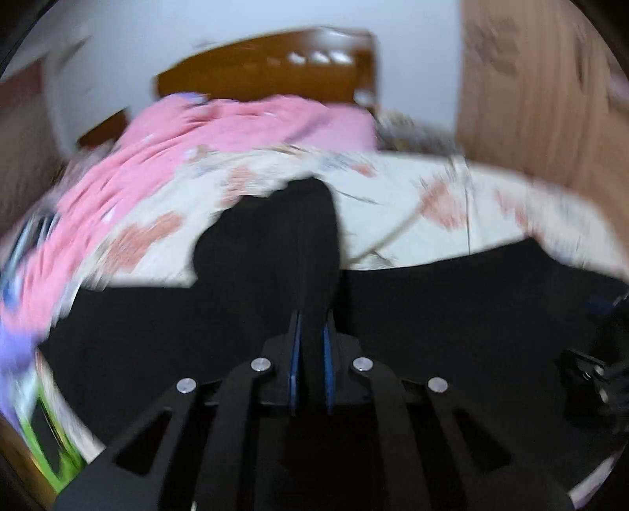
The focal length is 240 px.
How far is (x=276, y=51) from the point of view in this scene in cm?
112.8

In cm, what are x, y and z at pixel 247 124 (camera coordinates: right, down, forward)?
(-27.8, -56.8, 88.1)

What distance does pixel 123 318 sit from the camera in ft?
0.604

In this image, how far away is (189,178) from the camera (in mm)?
407

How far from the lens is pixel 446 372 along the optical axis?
0.447 feet

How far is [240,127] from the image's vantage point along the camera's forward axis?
2.789 feet

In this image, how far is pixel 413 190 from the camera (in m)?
0.321

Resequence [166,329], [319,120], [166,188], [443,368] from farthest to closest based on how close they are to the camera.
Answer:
[319,120]
[166,188]
[166,329]
[443,368]

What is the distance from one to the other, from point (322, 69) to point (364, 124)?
55.5 cm

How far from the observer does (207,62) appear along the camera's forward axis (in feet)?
3.962

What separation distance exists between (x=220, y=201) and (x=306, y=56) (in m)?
1.397

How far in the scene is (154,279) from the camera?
0.796 feet

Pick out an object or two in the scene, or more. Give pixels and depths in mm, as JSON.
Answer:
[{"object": "pants", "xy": [274, 235], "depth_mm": 219}]

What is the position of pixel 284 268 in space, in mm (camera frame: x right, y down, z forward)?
(-23, 7, 191)

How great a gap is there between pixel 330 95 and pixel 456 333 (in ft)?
4.984

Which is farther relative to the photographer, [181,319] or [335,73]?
[335,73]

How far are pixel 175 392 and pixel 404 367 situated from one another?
0.138 m

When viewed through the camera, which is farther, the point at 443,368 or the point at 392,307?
the point at 392,307
